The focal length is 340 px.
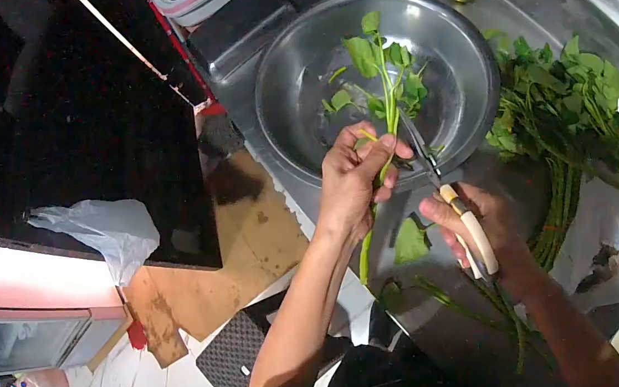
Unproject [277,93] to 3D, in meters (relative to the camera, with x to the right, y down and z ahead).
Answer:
(-0.066, -0.184, 0.615)

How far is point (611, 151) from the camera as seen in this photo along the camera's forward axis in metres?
0.41

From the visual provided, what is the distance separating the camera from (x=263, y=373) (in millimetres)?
335

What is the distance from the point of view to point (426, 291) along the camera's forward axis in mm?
495

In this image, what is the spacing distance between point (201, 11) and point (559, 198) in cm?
94.8

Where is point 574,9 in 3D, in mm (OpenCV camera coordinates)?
(477, -383, 439)

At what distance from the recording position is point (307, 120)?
608 mm

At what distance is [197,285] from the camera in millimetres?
1455

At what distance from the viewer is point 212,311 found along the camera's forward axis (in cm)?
140.3

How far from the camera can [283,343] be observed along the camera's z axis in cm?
33.4

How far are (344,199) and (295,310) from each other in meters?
0.12

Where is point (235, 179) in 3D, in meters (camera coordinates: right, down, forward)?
(-0.337, -0.066, 1.506)

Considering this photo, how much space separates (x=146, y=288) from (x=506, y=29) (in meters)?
1.70

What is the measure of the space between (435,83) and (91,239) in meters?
0.84

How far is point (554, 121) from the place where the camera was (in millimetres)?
444

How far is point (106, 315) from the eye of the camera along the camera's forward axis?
1502 millimetres
